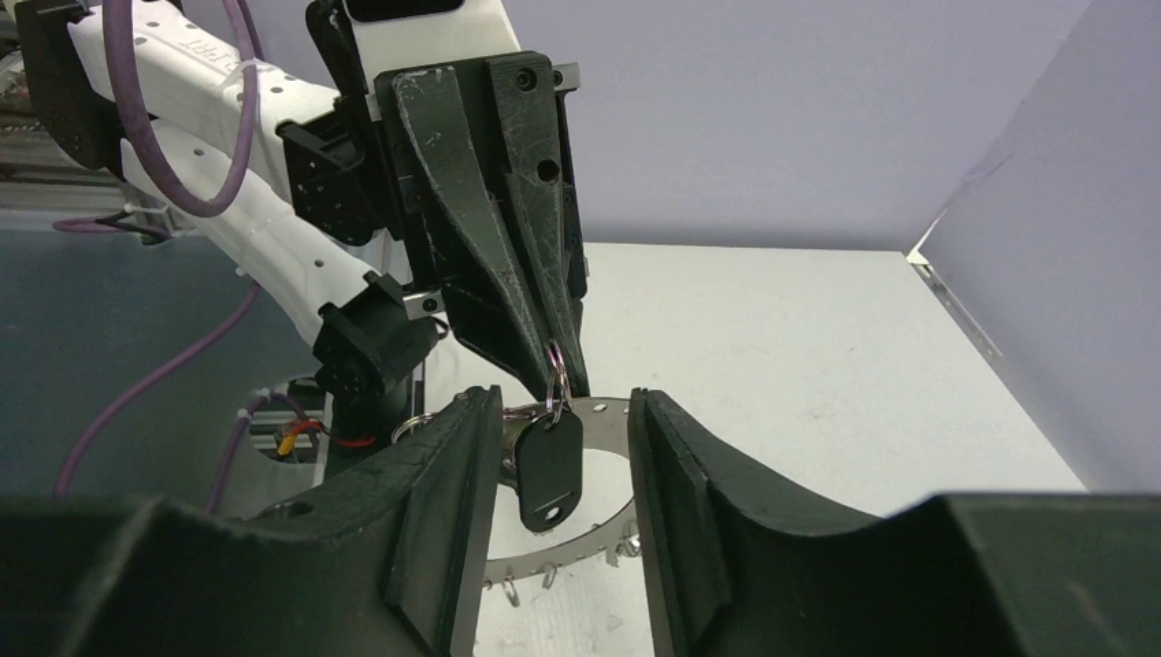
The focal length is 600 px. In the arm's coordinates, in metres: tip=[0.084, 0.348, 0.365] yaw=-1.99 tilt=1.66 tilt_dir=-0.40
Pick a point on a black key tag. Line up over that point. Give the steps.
Black key tag: at (549, 445)
Where the gripper would land: (546, 476)
Gap right in the picture ≈ 0.000 m
Gap up in the picture ≈ 0.008 m
Picture right, in the arm's axes = (cos(yaw), sin(yaw)) = (cos(-1.99), sin(-1.99)) = (-0.407, -0.913)
Picture up, in the arm's axes = (-sin(yaw), cos(yaw)) = (0.913, -0.407)
Move = gap right × picture right + gap up × picture up = 0.000 × (-0.407, -0.913) + 0.008 × (0.913, -0.407) = (0.007, -0.003) m
New position = tip + move = (0.084, 0.348) + (0.007, -0.003) = (0.091, 0.345) m
Distance to move = √(0.007² + (-0.003)²) = 0.008 m
Lined up before the move (within 0.02 m)? 0.008 < 0.02, so yes
